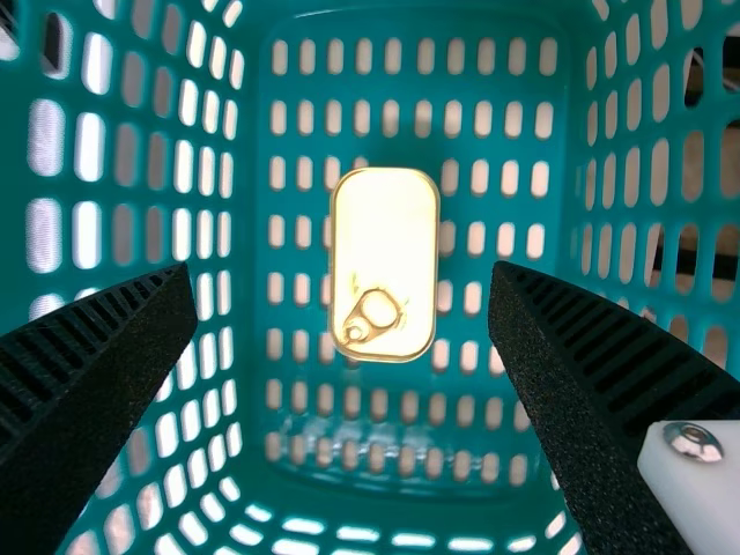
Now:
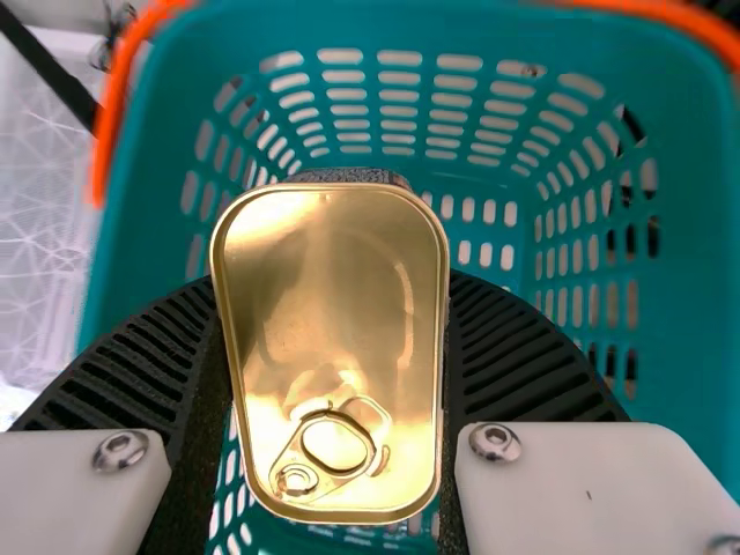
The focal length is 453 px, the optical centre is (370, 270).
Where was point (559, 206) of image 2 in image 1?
[628, 22]
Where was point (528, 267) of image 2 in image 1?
[576, 129]
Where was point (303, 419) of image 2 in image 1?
moved
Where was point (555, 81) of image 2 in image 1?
out of view
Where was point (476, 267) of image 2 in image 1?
[501, 138]
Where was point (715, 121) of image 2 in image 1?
out of view
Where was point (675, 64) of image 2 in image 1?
out of view
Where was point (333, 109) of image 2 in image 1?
out of view
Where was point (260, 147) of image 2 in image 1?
out of view
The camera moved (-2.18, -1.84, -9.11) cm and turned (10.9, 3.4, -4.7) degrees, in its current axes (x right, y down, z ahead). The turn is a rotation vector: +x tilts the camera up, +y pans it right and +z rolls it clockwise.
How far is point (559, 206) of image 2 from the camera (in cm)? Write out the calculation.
Same point in image 1: (628, 22)
Lens distortion: small
Corrected for the turn = (628, 22) rotated by (-10.9, -3.4, 4.7) degrees = (590, 148)
Disparity in y = 148 - 206 = -58 px
Pixels from centre = 148 - 270 = -122 px
Depth = (focal length * move down - pixels from centre * move ahead) / disparity = (453 * (-1.84) - (-122) * (-9.11)) / (-58) = (-833.52 - 1111.42) / (-58) = -1944.94 / (-58) = 33.5 cm
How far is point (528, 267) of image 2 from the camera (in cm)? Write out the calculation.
Same point in image 1: (576, 129)
Lens distortion: small
Corrected for the turn = (576, 129) rotated by (-10.9, -3.4, 4.7) degrees = (544, 236)
Disparity in y = 236 - 267 = -31 px
Pixels from centre = 236 - 270 = -34 px
Depth = (focal length * move down - pixels from centre * move ahead) / disparity = (453 * (-1.84) - (-34) * (-9.11)) / (-31) = (-833.52 - 309.74) / (-31) = -1143.26 / (-31) = 36.9 cm
